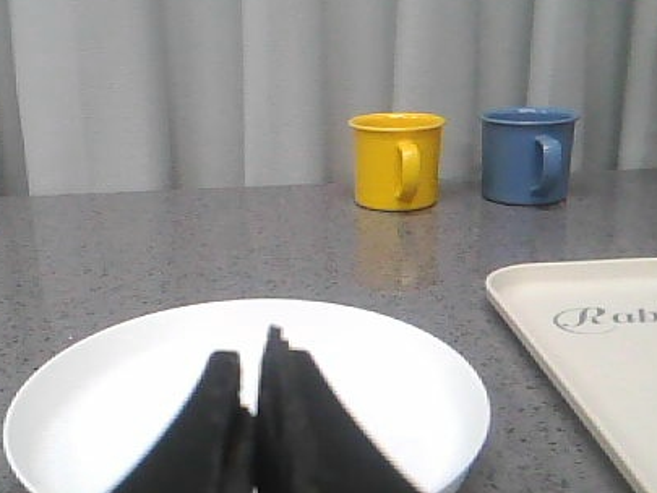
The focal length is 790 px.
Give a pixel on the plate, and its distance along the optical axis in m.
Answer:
(119, 391), 0.352 m

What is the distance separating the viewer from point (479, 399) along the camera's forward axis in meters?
0.313

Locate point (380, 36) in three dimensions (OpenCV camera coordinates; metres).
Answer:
(0.046, -0.189, 0.719)

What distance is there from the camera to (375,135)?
0.628m

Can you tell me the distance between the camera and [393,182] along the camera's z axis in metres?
0.633

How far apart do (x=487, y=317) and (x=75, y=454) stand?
0.757 feet

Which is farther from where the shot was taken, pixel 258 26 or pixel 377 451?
pixel 258 26

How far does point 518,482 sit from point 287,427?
0.726ft

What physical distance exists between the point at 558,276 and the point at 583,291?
0.61 inches

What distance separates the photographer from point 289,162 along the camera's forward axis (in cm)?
73.9

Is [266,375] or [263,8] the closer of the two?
[266,375]

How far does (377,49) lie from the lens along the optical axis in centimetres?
72.3

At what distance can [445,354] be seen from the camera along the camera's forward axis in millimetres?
350

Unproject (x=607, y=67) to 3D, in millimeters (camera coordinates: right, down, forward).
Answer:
(254, -165, 753)

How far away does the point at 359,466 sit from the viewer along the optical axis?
0.086 m

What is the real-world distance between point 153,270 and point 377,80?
0.313 m

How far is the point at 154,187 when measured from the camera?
0.733 m

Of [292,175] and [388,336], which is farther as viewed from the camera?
[292,175]
